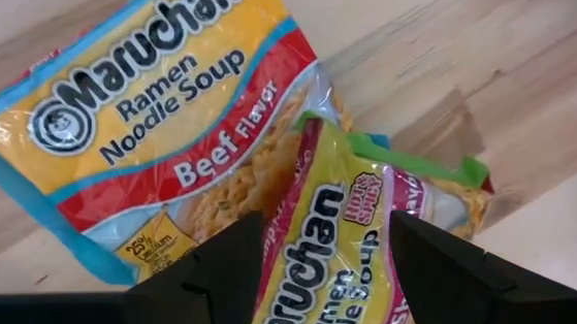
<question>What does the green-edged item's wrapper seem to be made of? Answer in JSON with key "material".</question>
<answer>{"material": "plastic film"}</answer>
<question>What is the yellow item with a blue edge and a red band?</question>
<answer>a packet of ramen noodle soup</answer>
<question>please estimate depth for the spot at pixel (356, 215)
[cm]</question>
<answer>I'd estimate 12.7 centimeters.</answer>
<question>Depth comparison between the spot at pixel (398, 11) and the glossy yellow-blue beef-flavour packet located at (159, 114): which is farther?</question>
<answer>Looks like the spot at pixel (398, 11).</answer>
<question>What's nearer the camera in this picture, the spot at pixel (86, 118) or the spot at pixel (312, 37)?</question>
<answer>The spot at pixel (86, 118) is closest.</answer>
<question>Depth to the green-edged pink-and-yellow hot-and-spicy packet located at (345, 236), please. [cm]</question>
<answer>Close to 12.8 centimeters.</answer>
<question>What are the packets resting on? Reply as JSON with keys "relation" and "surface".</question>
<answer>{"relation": "on", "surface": "light wood-look surface"}</answer>
